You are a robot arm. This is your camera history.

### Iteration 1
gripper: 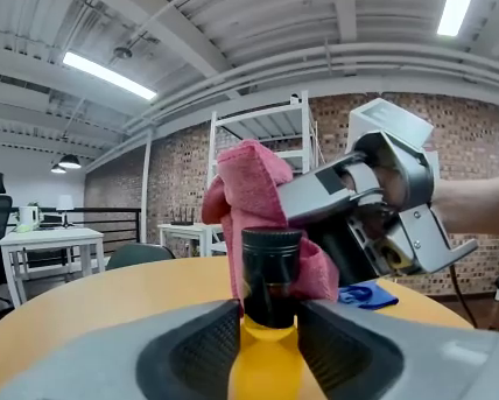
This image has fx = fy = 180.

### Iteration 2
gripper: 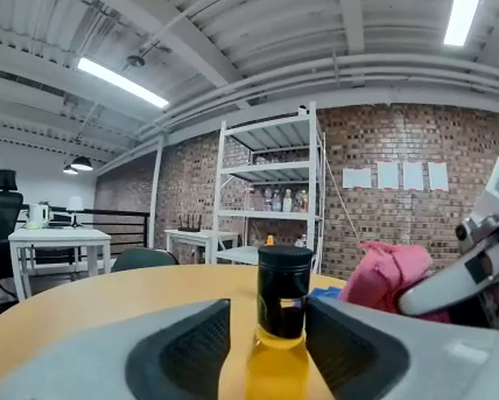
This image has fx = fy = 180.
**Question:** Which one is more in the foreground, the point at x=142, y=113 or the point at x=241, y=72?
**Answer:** point at x=241, y=72

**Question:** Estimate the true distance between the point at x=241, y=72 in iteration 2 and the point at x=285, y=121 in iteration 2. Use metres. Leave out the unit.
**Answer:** 1.40

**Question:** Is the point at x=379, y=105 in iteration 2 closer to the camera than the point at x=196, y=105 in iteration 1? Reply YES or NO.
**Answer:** YES

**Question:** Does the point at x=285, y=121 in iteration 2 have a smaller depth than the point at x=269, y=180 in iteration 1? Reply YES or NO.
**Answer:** NO

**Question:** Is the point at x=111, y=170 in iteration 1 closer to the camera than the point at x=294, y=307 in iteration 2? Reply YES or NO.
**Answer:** NO

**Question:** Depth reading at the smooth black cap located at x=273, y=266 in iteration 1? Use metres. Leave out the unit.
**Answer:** 0.09

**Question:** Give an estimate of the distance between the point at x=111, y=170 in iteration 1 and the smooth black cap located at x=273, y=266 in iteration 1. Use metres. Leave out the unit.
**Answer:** 5.75

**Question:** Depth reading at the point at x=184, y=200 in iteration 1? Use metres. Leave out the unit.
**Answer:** 2.80

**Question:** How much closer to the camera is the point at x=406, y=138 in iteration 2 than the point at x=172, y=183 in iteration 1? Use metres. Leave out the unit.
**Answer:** 1.54

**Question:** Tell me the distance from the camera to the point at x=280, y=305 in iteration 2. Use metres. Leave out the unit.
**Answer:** 0.08

